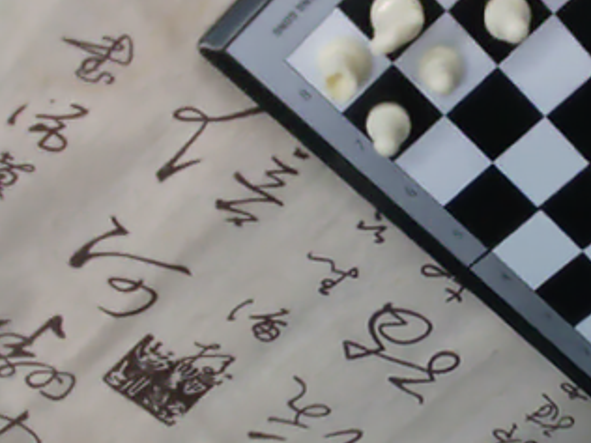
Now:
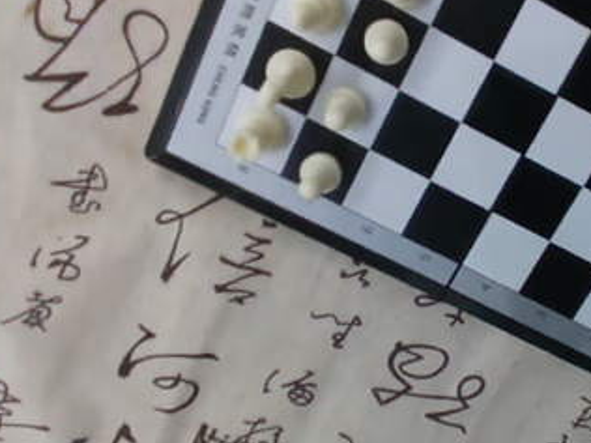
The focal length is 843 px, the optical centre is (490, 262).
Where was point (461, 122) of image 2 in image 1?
[545, 116]
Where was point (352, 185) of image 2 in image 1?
[413, 146]
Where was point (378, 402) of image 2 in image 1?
[345, 356]
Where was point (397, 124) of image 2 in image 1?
[481, 99]
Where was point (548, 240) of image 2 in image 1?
[582, 250]
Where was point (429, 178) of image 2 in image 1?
[492, 160]
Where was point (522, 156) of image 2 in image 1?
[589, 165]
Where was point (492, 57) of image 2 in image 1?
out of view
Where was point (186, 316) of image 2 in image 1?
[170, 223]
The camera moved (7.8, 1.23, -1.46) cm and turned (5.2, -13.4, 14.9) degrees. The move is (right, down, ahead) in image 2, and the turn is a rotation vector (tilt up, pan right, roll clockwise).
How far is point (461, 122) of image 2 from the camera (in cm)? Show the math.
In image 1: (545, 116)
Lens distortion: small
With the camera's turn undone = (545, 116) rotated by (-5.2, 13.4, -14.9) degrees = (714, 154)
Disparity in x = 714 - 461 = 253 px
Pixels from centre = 714 - 490 = 224 px
Depth = (focal length * move right - pixels from centre * move ahead) / disparity = (843 * 7.8 - 224 * (-1.46)) / 253 = (6575.4 - (-327.04)) / 253 = 6902.44 / 253 = 27.3 cm
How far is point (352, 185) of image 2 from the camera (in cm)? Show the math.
In image 1: (413, 146)
Lens distortion: small
With the camera's turn undone = (413, 146) rotated by (-5.2, 13.4, -14.9) degrees = (592, 220)
Disparity in x = 592 - 352 = 240 px
Pixels from centre = 592 - 490 = 102 px
Depth = (focal length * move right - pixels from centre * move ahead) / disparity = (843 * 7.8 - 102 * (-1.46)) / 240 = (6575.4 - (-148.92)) / 240 = 6724.32 / 240 = 28.0 cm
